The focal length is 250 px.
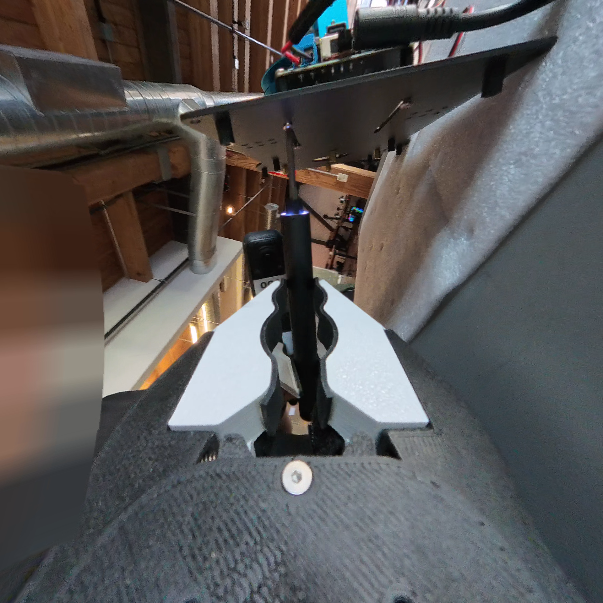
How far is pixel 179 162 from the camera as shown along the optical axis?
8.799 feet

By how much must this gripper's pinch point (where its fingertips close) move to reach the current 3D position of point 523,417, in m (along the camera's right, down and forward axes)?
(0.056, 0.042, -0.091)

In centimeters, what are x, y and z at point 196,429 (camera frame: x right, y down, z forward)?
(-2.6, 3.2, 6.3)

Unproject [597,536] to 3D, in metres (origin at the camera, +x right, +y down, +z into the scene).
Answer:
(0.051, 0.040, 0.043)

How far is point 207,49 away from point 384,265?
15.724 ft

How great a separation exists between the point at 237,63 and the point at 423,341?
5533 mm

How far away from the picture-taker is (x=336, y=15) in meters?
0.21

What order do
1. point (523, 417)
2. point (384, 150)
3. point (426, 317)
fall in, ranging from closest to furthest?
point (523, 417), point (426, 317), point (384, 150)

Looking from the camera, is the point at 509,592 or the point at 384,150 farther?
the point at 384,150

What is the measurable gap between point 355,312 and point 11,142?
208.9cm

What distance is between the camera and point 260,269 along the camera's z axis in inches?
11.11

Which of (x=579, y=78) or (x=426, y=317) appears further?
(x=426, y=317)

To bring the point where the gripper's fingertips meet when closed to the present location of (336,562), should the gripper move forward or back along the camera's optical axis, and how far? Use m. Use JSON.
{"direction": "back", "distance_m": 0.113}

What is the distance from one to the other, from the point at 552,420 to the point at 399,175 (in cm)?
24.3

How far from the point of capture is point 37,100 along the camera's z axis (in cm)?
133.8

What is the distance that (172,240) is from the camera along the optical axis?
412.2 cm

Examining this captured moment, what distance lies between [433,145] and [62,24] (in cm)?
306.8

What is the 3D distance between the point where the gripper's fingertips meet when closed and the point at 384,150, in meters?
0.20

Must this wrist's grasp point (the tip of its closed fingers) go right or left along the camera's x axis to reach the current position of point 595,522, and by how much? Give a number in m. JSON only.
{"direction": "right", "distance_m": 0.053}

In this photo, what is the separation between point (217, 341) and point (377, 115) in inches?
5.29

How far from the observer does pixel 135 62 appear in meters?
2.66

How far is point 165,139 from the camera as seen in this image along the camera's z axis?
106.13 inches

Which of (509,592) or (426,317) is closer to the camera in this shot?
(509,592)

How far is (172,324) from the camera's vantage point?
2.85m

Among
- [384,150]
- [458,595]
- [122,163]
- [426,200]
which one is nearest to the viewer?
[458,595]

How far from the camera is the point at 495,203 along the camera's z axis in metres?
0.09

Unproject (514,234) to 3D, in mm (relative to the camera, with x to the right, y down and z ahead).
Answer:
(69, -22, 82)
